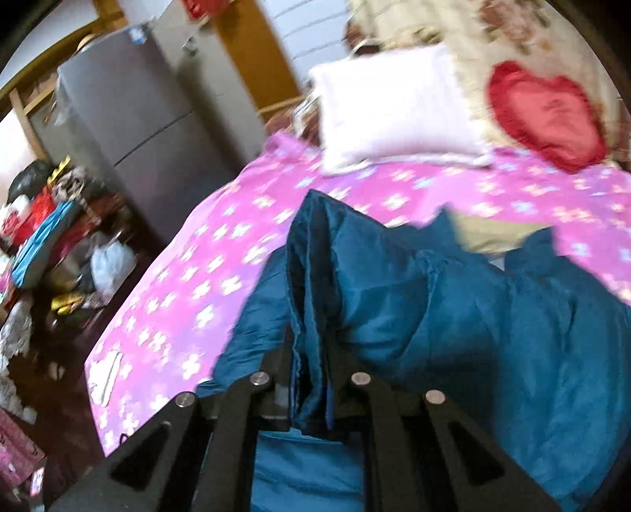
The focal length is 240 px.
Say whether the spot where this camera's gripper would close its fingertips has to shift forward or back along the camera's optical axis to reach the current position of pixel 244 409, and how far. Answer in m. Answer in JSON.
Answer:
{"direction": "back", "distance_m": 0.070}

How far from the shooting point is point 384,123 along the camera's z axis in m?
0.453

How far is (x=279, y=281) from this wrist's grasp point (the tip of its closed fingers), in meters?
0.158

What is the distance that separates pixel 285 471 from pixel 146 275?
611 millimetres

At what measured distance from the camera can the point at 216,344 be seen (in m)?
0.326

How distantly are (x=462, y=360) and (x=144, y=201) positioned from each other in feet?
4.182

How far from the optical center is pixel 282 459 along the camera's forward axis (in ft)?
0.557

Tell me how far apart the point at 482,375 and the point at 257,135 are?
1.568 m

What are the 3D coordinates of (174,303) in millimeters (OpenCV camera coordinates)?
(-264, 68, 436)

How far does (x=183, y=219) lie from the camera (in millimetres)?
1164

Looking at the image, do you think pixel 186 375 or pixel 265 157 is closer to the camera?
pixel 186 375

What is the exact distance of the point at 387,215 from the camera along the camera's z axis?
1.231 feet

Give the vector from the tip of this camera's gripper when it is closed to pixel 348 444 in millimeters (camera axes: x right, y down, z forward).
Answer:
(37, 114, 36)

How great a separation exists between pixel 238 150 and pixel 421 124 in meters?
1.400

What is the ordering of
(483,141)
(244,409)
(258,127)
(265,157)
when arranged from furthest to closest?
(258,127), (265,157), (483,141), (244,409)

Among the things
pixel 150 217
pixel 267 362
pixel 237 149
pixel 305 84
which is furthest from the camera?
pixel 237 149

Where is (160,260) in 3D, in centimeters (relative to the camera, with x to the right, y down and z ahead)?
(-40.0, -2.5, 58.7)

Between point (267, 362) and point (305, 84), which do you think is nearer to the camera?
point (267, 362)

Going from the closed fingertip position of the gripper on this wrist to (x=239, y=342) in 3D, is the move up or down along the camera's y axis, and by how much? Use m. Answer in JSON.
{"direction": "down", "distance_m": 0.046}

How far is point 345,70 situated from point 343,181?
0.359 metres

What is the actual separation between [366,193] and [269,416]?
1.444 ft

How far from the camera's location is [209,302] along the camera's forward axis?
0.393 meters

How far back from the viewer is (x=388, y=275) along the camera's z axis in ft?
0.421

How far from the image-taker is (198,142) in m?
1.079

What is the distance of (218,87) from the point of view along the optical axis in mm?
1120

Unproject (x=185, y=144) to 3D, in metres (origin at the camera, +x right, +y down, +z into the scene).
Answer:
(-0.619, -0.646, 1.023)
